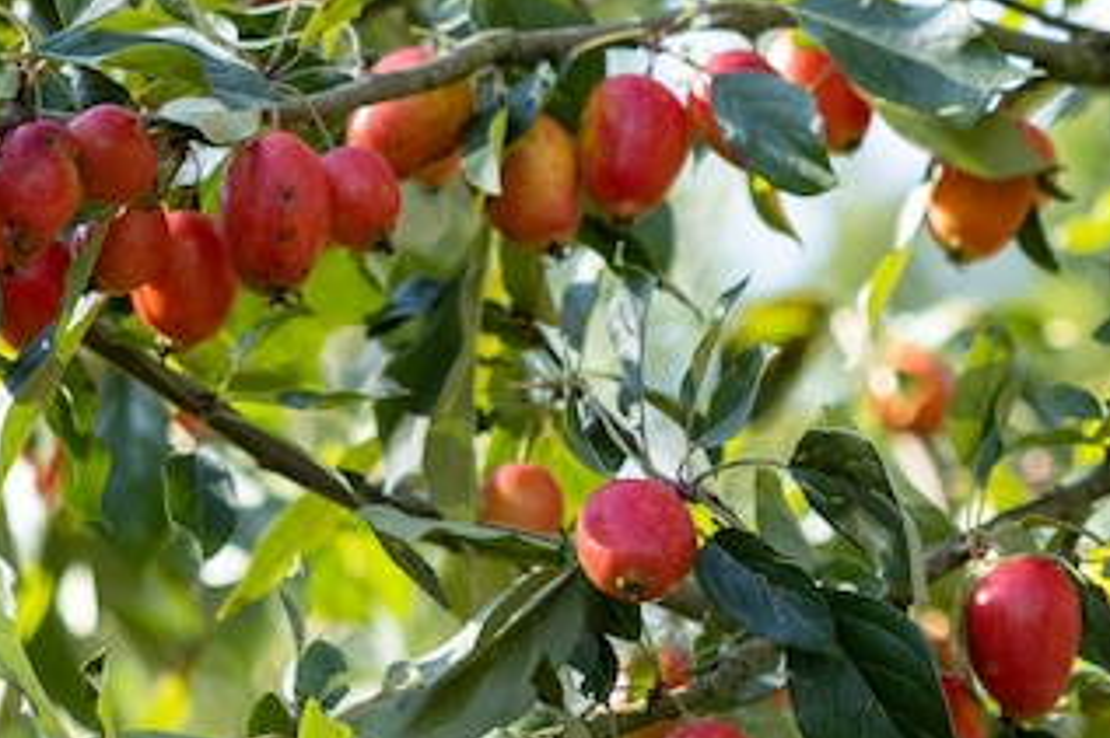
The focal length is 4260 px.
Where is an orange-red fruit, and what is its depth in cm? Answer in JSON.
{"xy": [274, 211], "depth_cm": 90.0}
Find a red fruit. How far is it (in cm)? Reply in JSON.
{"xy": [1024, 634], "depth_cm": 89.5}
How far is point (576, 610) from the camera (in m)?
0.895
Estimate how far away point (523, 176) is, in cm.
98.4
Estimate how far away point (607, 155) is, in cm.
98.7
